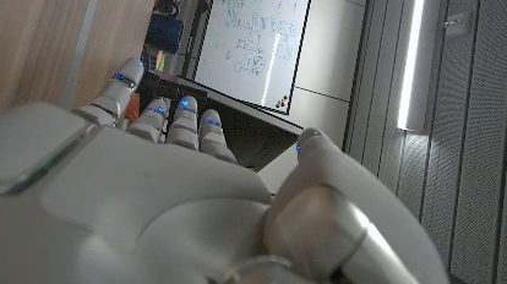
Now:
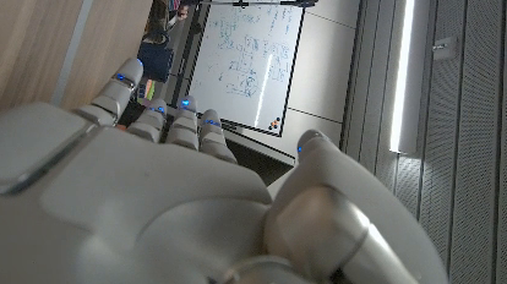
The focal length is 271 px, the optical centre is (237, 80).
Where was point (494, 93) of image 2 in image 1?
[506, 69]
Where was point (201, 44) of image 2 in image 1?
[208, 23]
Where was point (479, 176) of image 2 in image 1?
[487, 152]
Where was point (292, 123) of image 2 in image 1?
[299, 101]
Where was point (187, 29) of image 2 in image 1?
[195, 8]
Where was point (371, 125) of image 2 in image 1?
[379, 103]
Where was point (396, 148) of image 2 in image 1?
[403, 125]
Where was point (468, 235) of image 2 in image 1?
[473, 209]
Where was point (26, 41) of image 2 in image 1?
out of view
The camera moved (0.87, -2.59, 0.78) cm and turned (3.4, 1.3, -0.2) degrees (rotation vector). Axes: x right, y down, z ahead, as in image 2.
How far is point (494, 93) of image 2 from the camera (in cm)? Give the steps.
Same point in image 1: (506, 69)
Lens distortion: small
Without the rotation = (506, 69) rotated by (-3.4, -1.3, 0.2) degrees = (494, 86)
Parallax in y = 86 - 93 = -7 px, too small to triangulate
Depth by eye ≈ 130.7 cm
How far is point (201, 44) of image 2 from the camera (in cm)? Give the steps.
Same point in image 1: (208, 23)
Lens distortion: small
Without the rotation = (208, 23) rotated by (-3.4, -1.3, 0.2) degrees = (202, 39)
Parallax in y = 39 - 44 = -5 px, too small to triangulate
Depth by eye ≈ 203.0 cm
